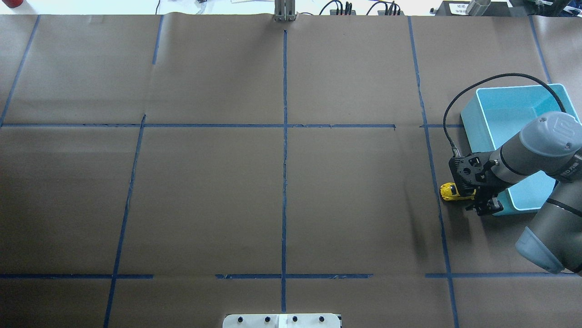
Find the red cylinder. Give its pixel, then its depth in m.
(12, 3), 1.160 m
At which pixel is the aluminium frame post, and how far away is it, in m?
(284, 10), 0.993 m
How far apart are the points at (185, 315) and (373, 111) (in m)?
0.713
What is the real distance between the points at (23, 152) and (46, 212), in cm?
19.3
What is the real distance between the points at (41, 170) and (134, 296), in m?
0.434
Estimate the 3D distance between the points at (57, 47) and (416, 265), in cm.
121.2
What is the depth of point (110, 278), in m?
0.751
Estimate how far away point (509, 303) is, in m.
0.738
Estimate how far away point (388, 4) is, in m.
1.123
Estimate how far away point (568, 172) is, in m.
0.524
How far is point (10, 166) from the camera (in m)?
0.846
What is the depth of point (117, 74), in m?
0.949
